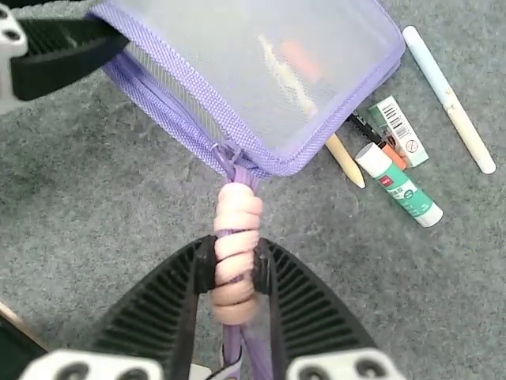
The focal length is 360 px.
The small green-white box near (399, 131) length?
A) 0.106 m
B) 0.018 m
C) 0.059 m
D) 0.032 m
C)
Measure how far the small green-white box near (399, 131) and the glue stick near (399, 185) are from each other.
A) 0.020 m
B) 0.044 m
B)
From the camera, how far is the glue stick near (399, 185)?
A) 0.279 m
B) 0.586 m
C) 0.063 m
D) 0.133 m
A)
